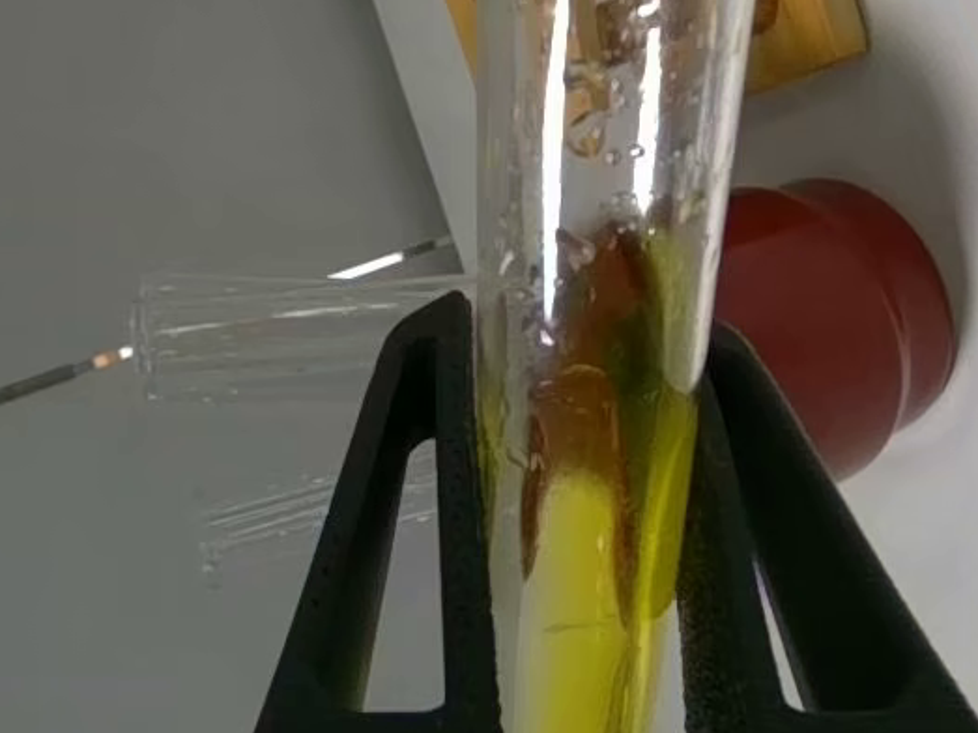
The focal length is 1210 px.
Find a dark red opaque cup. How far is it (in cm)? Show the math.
Position in the image: (829, 277)
Edge pixels: (752, 187), (918, 414)
Size in pixels = √((918 − 752)² + (414 − 187)²) = 281 px
Real size ≈ 6.7 cm
Depth = focal length × real size ÷ size in pixels = 1210 × 6.7 ÷ 281 = 28.9 cm
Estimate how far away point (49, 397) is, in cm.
40.5
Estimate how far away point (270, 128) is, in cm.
44.8
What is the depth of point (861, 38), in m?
0.282
